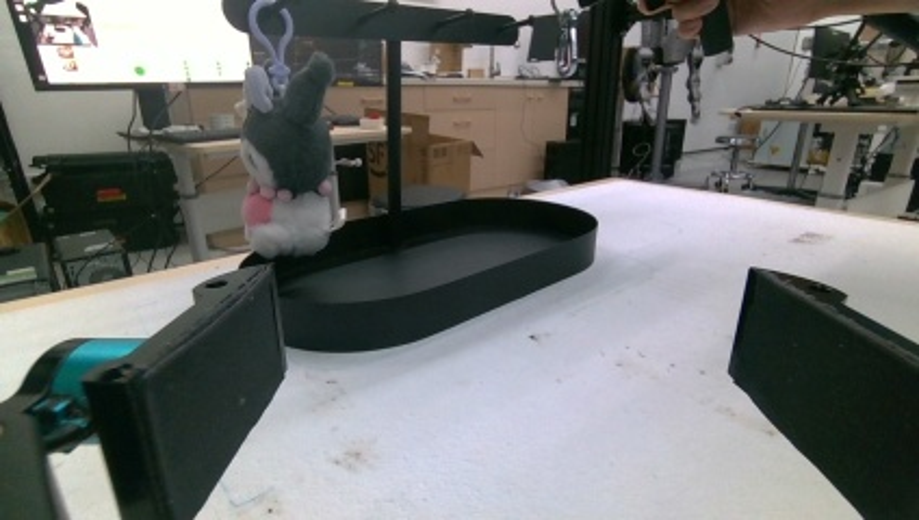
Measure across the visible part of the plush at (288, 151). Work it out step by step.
Actual size ≈ 10.4 cm
Edge pixels: (285, 89), (294, 253)
Size in the image = √((294 - 285)² + (253 - 89)²) = 164 px
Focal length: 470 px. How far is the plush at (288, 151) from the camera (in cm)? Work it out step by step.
Depth = focal length × actual size / size in the image = 470 × 10.4 / 164 = 29.8 cm
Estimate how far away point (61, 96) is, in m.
2.367
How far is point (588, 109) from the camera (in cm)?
154.2
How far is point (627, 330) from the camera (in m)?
0.281
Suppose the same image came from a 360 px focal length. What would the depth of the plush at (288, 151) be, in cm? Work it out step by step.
Depth = focal length × actual size / size in the image = 360 × 10.4 / 164 = 22.8 cm
